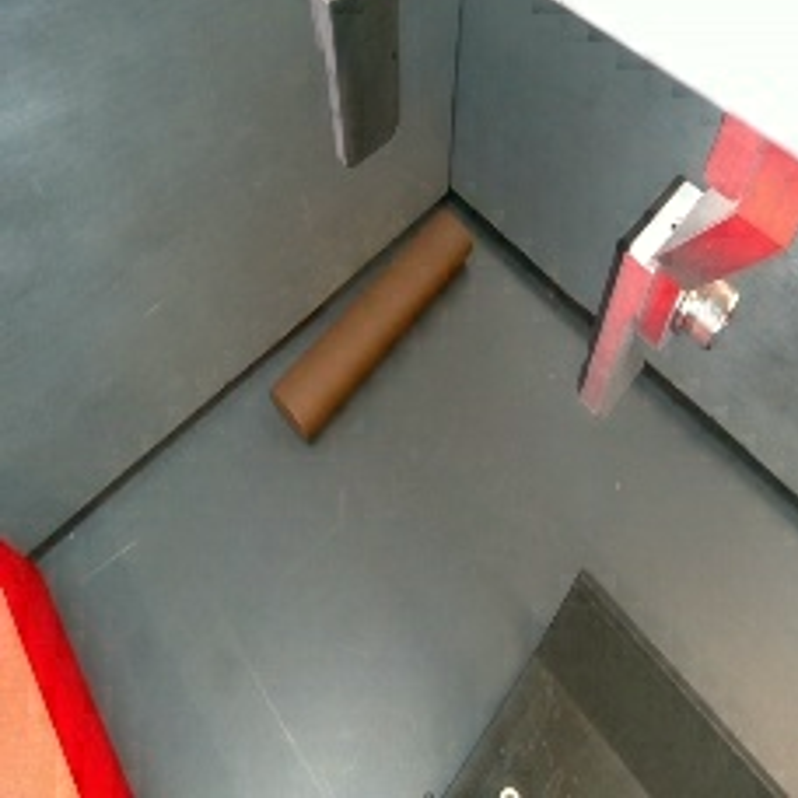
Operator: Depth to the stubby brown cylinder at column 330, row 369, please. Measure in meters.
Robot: approximately 0.322m
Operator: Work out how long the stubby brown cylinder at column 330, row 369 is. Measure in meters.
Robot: approximately 0.151m
